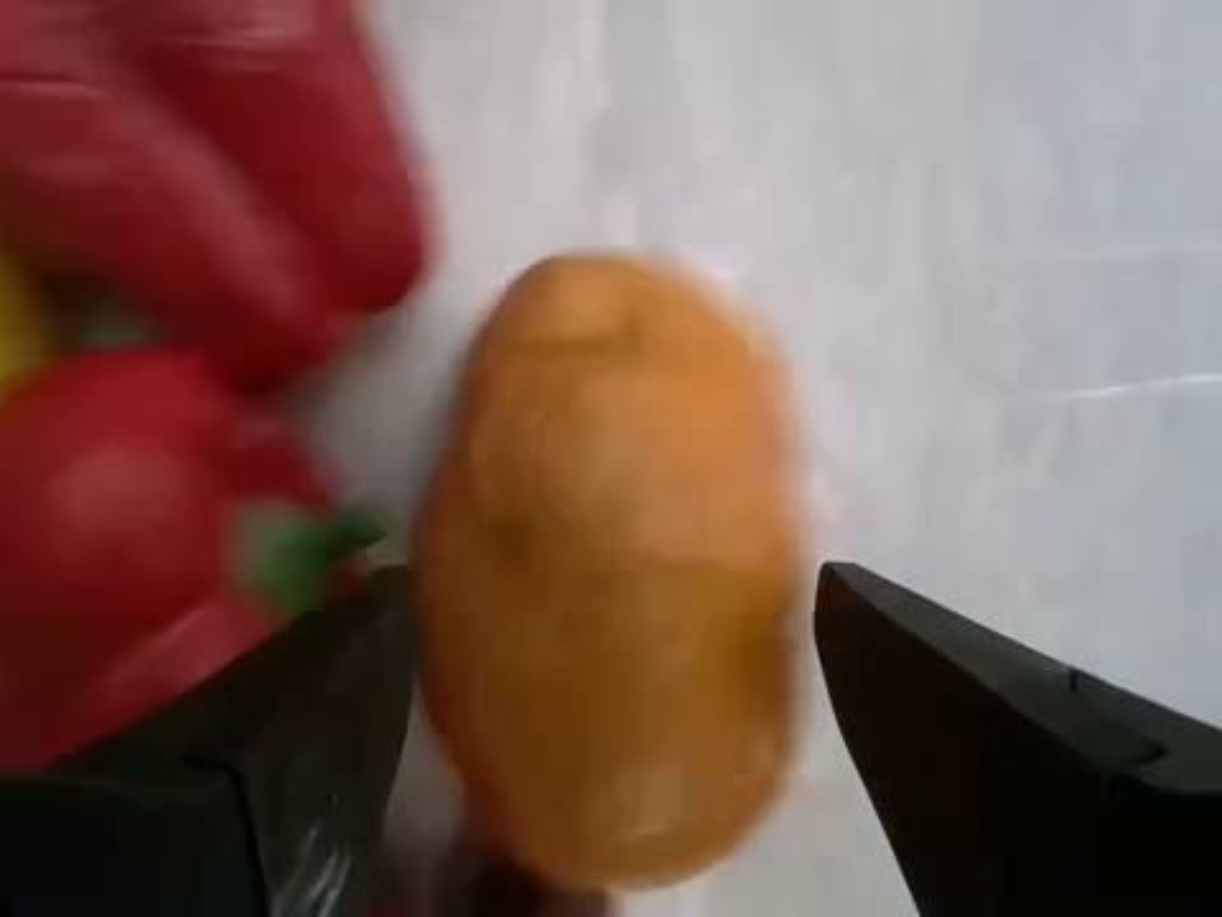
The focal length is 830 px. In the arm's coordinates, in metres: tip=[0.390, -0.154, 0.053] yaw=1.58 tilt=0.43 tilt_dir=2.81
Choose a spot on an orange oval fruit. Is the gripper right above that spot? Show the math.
Orange oval fruit: at (604, 599)
Going straight down, the gripper lands at: (614, 605)
Gap right in the image ~ -0.001 m
Gap up in the image ~ 0.001 m
Image right, in the arm's axes = (cos(yaw), sin(yaw)) = (cos(1.58), sin(1.58)) = (-0.009, 1.000)
Image up, in the arm's axes = (-sin(yaw), cos(yaw)) = (-1.000, -0.009)
Move = gap right * image right + gap up * image up = -0.001 * (-0.009, 1.000) + 0.001 * (-1.000, -0.009) = (-0.001, -0.001) m
Goal = tip + move = (0.390, -0.154) + (-0.001, -0.001) = (0.389, -0.155) m
Distance to move = sqrt((-0.001)**2 + (-0.001)**2) = 0.001 m
Lined up (within 0.02 m)? 0.001 < 0.02, so yes
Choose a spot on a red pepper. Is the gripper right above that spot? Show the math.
Red pepper: at (59, 574)
Going straight down, the gripper lands at: (614, 605)
Gap right in the image ~ -0.067 m
Gap up in the image ~ 0.005 m
Image right, in the arm's axes = (cos(yaw), sin(yaw)) = (cos(1.58), sin(1.58)) = (-0.009, 1.000)
Image up, in the arm's axes = (-sin(yaw), cos(yaw)) = (-1.000, -0.009)
Move = gap right * image right + gap up * image up = -0.067 * (-0.009, 1.000) + 0.005 * (-1.000, -0.009) = (-0.004, -0.067) m
Goal = tip + move = (0.390, -0.154) + (-0.004, -0.067) = (0.386, -0.221) m
Distance to move = sqrt((-0.004)**2 + (-0.067)**2) = 0.067 m
Lined up (within 0.02 m)? 0.067 >= 0.02, so no
